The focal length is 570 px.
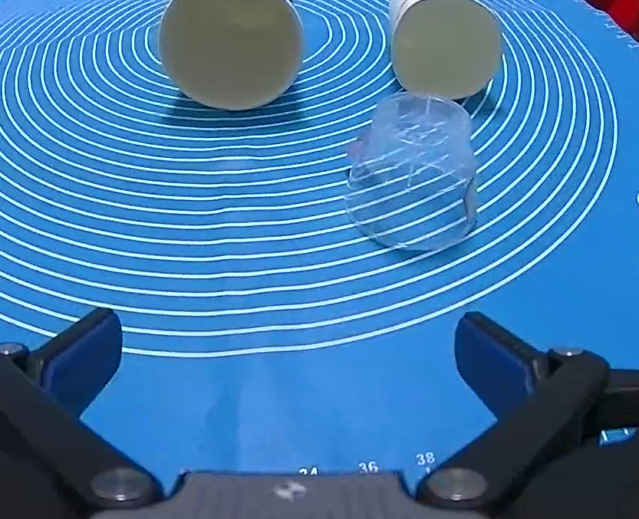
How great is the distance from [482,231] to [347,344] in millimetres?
90

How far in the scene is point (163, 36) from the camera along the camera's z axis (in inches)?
11.47

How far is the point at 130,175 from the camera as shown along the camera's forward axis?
283 millimetres

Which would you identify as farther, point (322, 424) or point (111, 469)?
point (322, 424)

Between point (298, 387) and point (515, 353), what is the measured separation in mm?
108

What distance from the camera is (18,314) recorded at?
219 millimetres

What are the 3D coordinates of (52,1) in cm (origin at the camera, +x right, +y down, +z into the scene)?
(-24.8, -23.2, 44.8)

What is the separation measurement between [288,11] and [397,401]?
0.207m

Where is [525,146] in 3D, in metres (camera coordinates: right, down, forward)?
(0.120, -0.062, 0.311)

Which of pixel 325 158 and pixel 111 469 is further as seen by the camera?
pixel 325 158

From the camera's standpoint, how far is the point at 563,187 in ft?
0.939

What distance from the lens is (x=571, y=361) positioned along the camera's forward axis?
94 mm

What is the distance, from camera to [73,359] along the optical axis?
0.363 ft

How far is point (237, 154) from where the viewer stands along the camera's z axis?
29.7cm

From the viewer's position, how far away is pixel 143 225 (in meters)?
0.259

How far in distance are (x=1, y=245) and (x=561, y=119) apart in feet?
1.077

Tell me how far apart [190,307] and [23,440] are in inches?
6.29

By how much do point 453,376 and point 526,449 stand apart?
0.469 feet

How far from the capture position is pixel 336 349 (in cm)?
21.7

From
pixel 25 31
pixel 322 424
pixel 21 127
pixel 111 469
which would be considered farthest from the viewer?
pixel 25 31

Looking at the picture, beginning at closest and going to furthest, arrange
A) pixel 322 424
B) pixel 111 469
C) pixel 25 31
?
pixel 111 469 < pixel 322 424 < pixel 25 31

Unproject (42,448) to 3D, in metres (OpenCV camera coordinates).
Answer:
(-0.036, 0.026, 0.066)

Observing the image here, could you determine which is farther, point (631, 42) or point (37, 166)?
point (631, 42)
